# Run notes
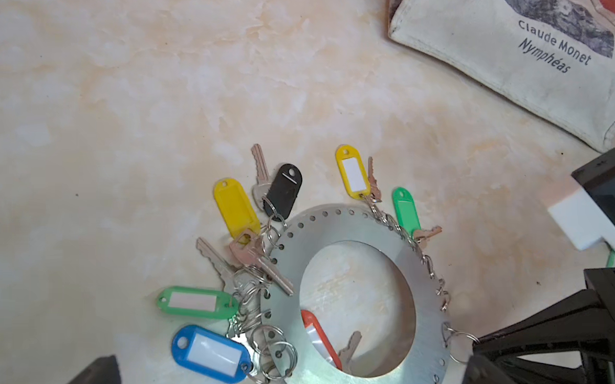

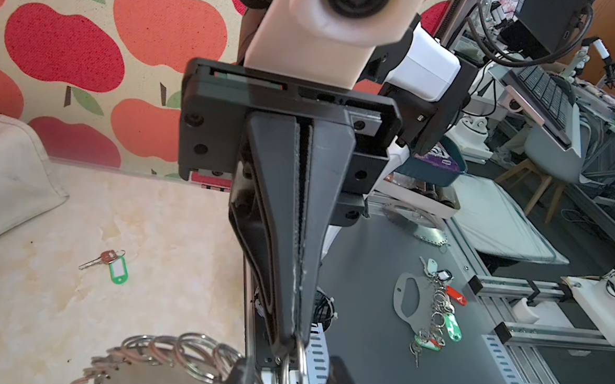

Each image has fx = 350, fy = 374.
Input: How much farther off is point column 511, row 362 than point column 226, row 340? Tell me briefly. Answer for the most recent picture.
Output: Roughly 6.7 inches farther from the camera.
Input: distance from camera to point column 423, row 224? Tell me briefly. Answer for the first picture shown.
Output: I'd say 12.7 inches.
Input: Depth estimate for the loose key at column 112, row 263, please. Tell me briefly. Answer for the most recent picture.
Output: Depth: 21.2 inches.
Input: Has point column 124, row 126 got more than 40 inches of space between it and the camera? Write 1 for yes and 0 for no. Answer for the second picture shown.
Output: 0
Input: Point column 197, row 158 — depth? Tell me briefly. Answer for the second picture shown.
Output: About 6.4 inches from the camera.
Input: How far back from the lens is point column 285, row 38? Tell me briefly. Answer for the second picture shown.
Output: About 5.4 inches from the camera.
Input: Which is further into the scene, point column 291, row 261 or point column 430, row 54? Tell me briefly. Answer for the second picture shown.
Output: Looks like point column 430, row 54.
